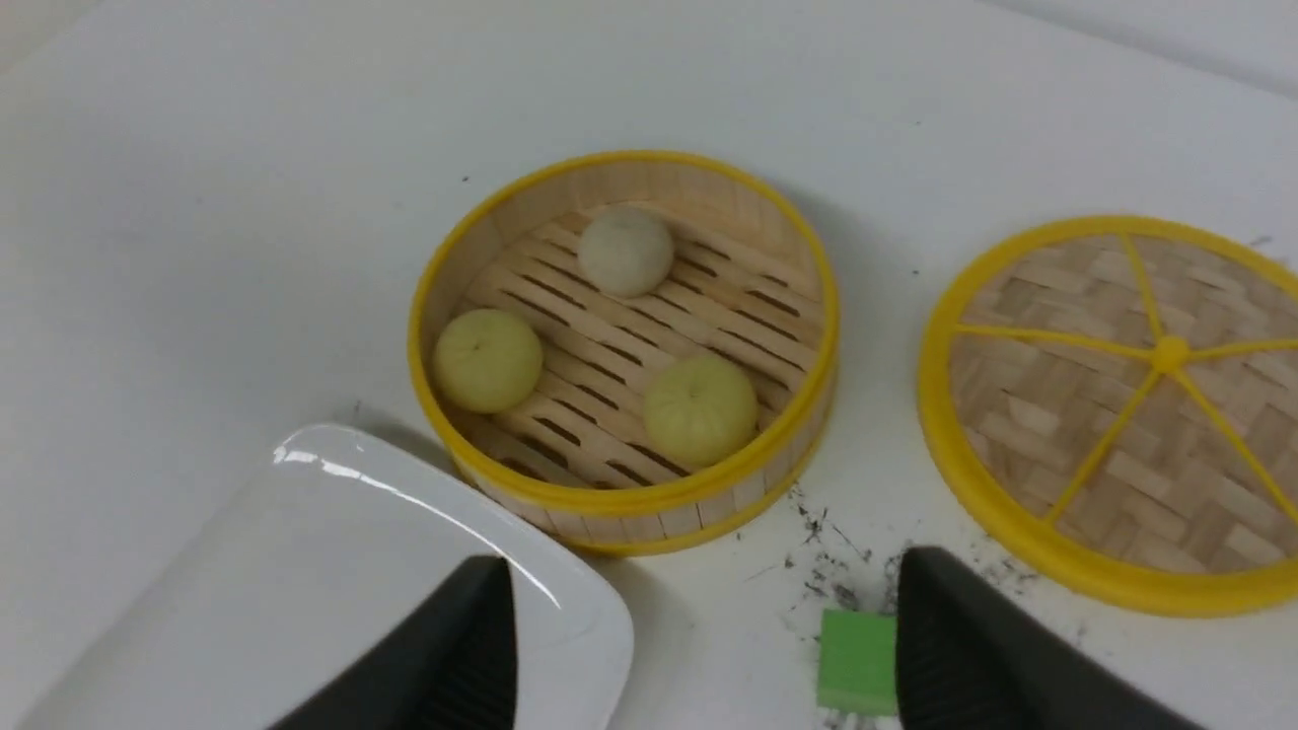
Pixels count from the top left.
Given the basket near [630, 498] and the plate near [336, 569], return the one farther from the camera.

the plate

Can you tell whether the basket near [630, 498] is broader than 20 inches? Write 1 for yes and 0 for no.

0

